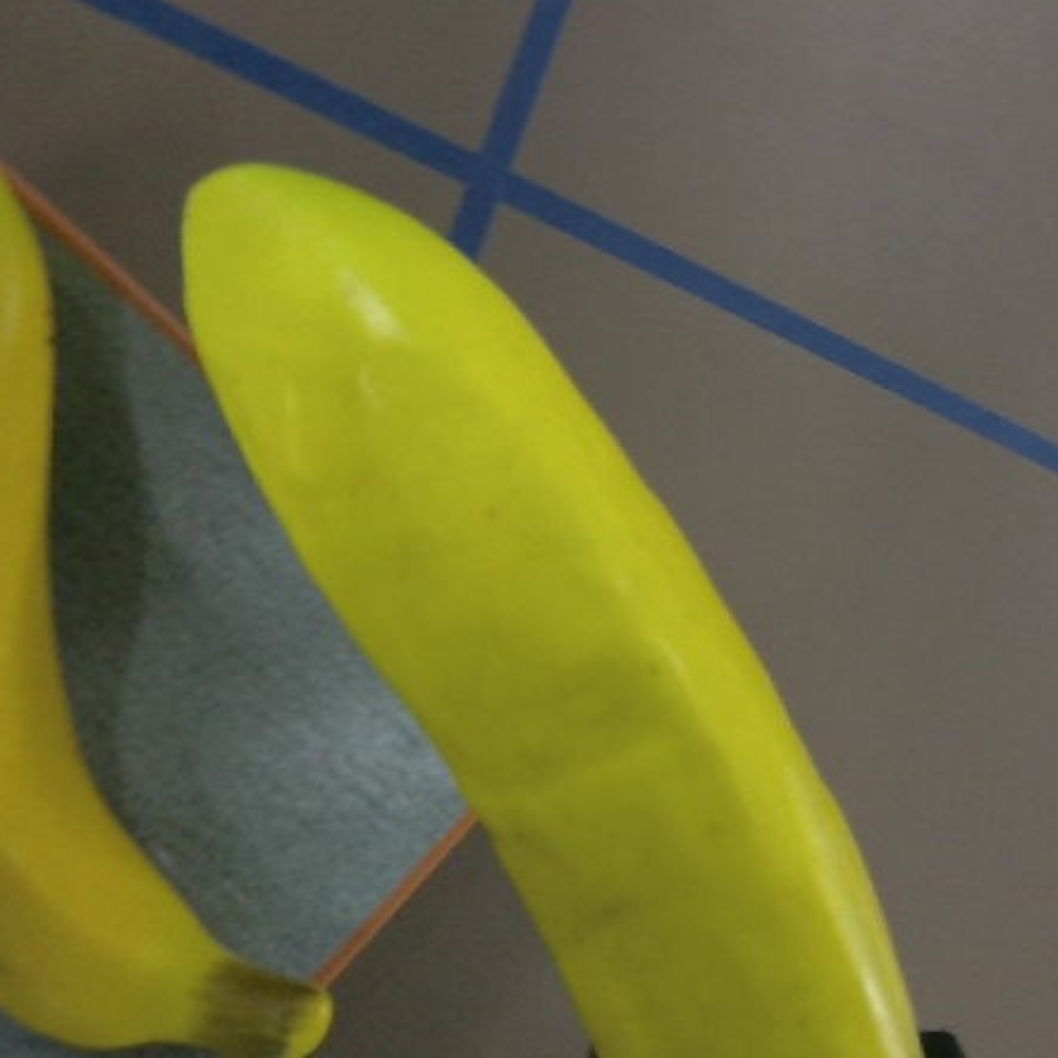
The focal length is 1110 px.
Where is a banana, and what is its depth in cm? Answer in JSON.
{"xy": [476, 526], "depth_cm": 12.9}
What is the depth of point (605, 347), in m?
0.348
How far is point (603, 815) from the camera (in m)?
0.132
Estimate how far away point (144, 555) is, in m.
0.262
